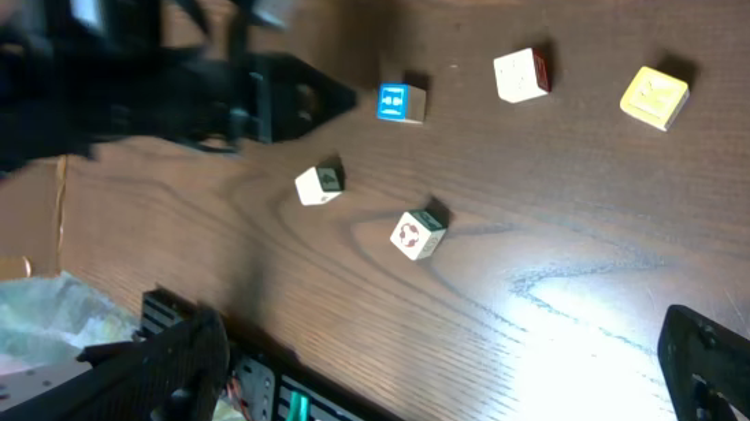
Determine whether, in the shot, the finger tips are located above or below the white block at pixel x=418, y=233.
In the shot, the finger tips are below the white block at pixel x=418, y=233.
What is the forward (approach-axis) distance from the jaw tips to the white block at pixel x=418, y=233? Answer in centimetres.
Along the gripper's pointing direction, the white block at pixel x=418, y=233 lies ahead of the fingertips by 24.6 centimetres.
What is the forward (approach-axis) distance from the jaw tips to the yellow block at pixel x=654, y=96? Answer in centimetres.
Along the gripper's pointing direction, the yellow block at pixel x=654, y=96 lies ahead of the fingertips by 20.3 centimetres.
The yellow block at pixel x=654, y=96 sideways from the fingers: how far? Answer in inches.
The off-center distance of the yellow block at pixel x=654, y=96 from the gripper centerline is 5.4 inches right.
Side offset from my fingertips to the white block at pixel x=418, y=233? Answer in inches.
The off-center distance of the white block at pixel x=418, y=233 from the gripper centerline is 0.6 inches left.
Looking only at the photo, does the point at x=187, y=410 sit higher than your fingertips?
No.
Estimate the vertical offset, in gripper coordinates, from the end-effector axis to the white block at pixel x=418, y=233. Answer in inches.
The gripper's vertical error to the white block at pixel x=418, y=233, expressed in its own frame, is 4.7 inches down.
